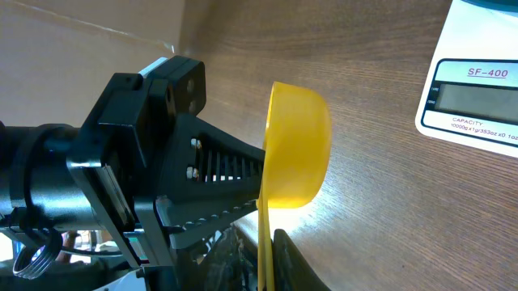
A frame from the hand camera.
Prompt: teleop check: sideways distance from claw to the yellow scoop at 297,137? In mm, please.
Response: right: 19 millimetres

Prompt: How far is the white scale at 466,115 beyond where the jaws currently end, along the gripper axis?
a: 66 millimetres b: 121 millimetres
Response: b

Prompt: Sideways move to line up with the white scale at 466,115, please.
a: right: 160 millimetres b: left: 160 millimetres
Response: a

Prompt: How far past the fingertips, in the pointing direction, is the yellow scoop at 297,137?
a: 96 millimetres b: 44 millimetres c: 20 millimetres
Response: b

